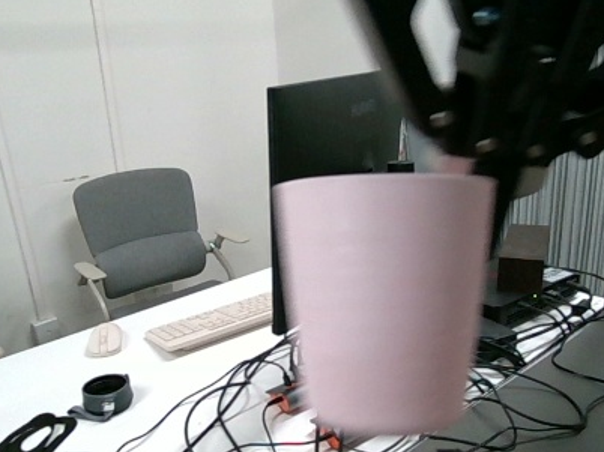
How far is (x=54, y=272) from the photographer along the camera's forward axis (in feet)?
7.16

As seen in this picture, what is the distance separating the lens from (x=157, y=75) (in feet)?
7.61

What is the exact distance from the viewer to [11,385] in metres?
0.98

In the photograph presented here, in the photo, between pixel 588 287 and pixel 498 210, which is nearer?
pixel 498 210

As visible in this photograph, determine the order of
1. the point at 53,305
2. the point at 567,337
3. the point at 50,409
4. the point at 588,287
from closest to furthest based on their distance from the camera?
the point at 50,409, the point at 567,337, the point at 588,287, the point at 53,305

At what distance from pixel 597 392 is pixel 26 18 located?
2.01 m

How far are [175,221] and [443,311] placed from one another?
6.980 ft

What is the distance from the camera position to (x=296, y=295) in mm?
192

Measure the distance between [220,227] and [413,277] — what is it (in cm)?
248.1

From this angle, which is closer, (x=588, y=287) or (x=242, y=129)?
(x=588, y=287)

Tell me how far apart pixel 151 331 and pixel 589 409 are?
0.77 meters

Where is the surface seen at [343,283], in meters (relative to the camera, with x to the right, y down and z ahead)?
(0.013, 0.018, 0.176)

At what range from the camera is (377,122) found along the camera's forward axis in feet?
3.21

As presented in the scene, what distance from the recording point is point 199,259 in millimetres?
2224

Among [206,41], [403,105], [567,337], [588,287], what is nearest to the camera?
[403,105]

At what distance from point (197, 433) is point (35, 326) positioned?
158.7 centimetres

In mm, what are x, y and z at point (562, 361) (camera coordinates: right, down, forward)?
(423, 220, 928)

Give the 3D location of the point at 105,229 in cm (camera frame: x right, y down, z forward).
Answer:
(-69.6, 1.3, 207.0)

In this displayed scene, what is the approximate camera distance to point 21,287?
211.3cm

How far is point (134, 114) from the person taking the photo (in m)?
2.29

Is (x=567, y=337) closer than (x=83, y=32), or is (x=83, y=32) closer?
(x=567, y=337)

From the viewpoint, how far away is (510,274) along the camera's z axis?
3.559 ft

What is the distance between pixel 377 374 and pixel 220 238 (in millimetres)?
2095
